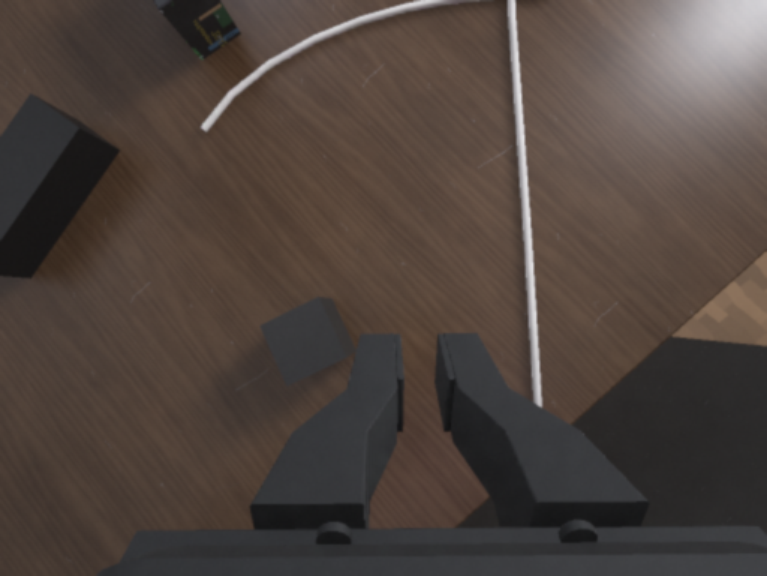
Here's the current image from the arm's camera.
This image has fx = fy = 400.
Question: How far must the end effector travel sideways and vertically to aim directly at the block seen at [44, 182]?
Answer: Just 23.7 cm to the left and 1.8 cm up.

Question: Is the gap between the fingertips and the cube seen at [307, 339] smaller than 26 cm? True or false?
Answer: true

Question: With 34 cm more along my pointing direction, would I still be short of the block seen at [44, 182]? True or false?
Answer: false

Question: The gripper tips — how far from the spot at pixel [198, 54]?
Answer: About 30.4 cm straight-line.

